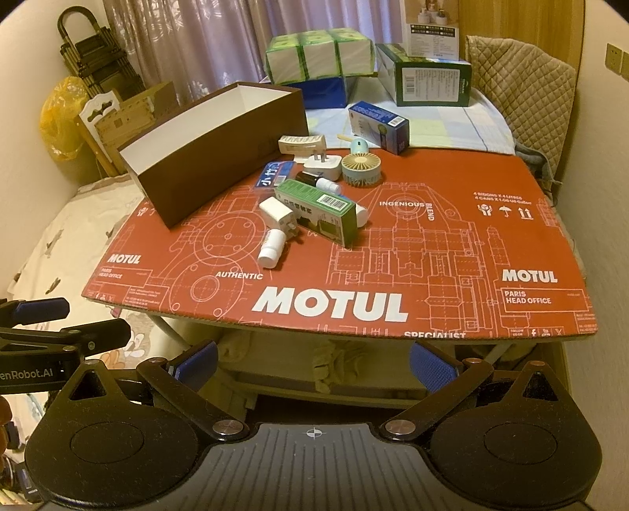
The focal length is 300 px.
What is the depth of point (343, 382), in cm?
62.7
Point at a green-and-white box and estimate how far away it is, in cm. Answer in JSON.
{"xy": [328, 215], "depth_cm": 34.9}
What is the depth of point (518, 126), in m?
0.701
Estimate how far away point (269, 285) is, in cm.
35.7
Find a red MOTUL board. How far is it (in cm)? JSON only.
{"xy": [462, 250], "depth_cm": 34.4}
